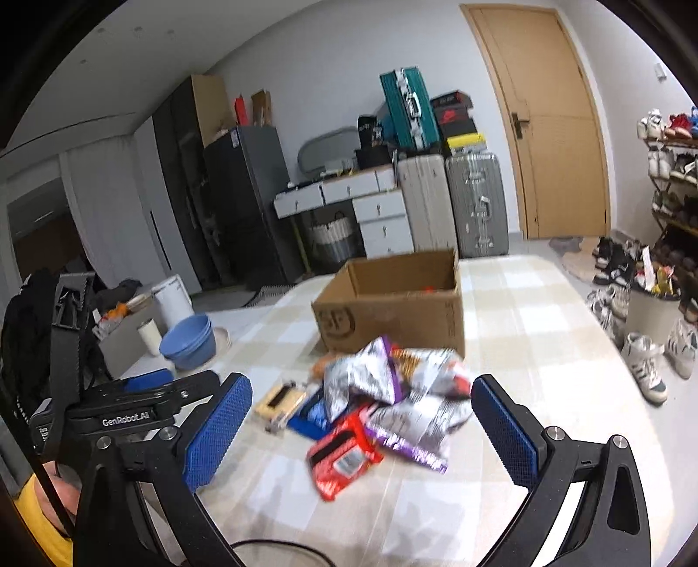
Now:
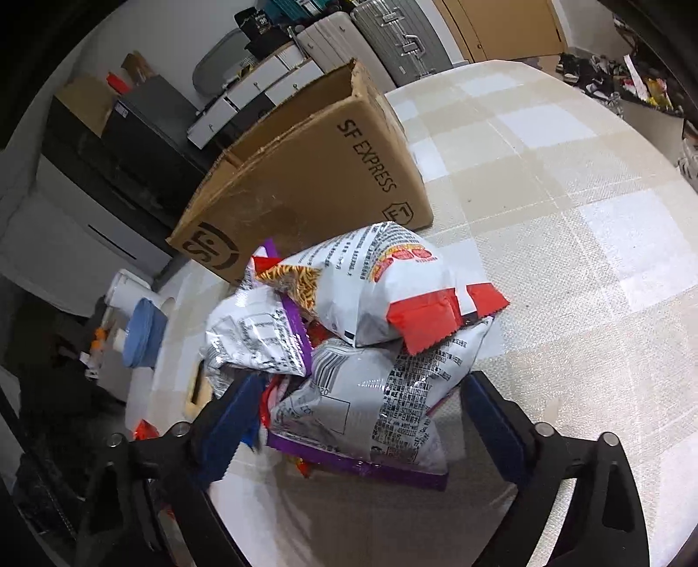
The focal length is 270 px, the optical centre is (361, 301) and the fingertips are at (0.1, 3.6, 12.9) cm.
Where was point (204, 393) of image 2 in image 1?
[288, 403]
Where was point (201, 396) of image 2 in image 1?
[285, 403]
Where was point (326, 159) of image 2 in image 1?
[431, 313]
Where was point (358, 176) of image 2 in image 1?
[440, 325]
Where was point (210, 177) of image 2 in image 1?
[338, 275]
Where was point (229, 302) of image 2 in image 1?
[363, 355]
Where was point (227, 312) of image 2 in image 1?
[363, 362]
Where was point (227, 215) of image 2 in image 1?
[364, 311]
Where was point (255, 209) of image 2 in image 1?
[383, 315]
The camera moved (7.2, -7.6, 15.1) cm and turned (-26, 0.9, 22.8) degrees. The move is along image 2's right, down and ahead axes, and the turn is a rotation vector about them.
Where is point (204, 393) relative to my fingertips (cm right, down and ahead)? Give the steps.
In image 1: (288, 403)
Lens distortion: too large to triangulate
Depth by eye ~ 20.2 cm
Right of the camera ~ -14.1 cm
Down from the camera ~ 8.3 cm
From the fingertips = (right, down, depth) - fingertips = (-14.1, 8.3, 20.2) - (0.1, 3.6, 12.9) = (-14.2, 4.7, 7.3) cm
Between the fingers? no
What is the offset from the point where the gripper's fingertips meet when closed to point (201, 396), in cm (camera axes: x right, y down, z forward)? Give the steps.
In image 1: (285, 403)
Lens distortion: too large to triangulate
Depth by eye ~ 20.3 cm
Right of the camera ~ -14.6 cm
Down from the camera ~ 8.6 cm
From the fingertips = (right, down, depth) - fingertips = (-14.6, 8.6, 20.3) - (0.1, 3.6, 12.9) = (-14.7, 5.0, 7.4) cm
Between the fingers? no
